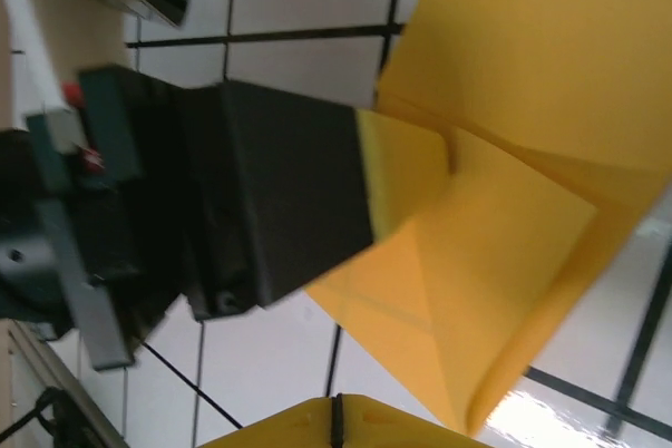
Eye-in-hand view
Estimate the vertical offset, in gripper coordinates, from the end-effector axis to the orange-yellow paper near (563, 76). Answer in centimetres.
Up by 6.3 centimetres.
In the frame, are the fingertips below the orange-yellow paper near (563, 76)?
Yes.
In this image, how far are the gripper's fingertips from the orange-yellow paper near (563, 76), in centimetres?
About 10.9 centimetres.
